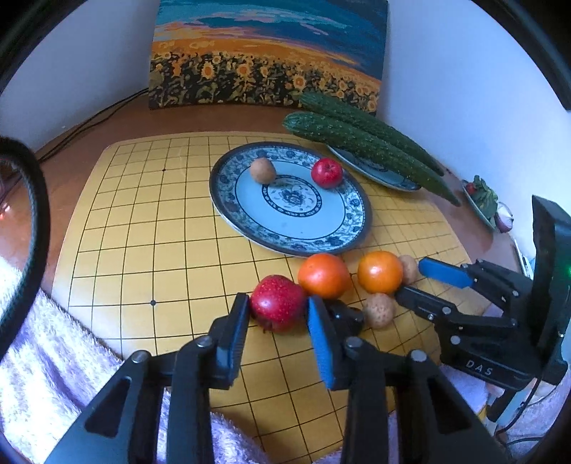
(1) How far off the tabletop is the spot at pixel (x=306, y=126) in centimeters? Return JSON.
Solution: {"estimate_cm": 4.1}
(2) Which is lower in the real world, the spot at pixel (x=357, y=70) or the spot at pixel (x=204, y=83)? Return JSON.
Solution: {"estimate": "spot at pixel (x=204, y=83)"}
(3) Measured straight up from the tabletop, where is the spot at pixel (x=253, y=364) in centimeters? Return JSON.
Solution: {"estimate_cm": 0.0}
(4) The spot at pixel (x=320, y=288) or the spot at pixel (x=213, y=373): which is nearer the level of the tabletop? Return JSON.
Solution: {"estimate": "spot at pixel (x=320, y=288)"}
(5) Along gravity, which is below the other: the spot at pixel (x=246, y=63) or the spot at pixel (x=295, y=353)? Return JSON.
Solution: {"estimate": "spot at pixel (x=295, y=353)"}
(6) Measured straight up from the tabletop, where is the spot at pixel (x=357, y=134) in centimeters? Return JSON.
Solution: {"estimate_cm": 5.1}
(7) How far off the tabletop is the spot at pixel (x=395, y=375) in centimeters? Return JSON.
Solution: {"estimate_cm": 6.3}
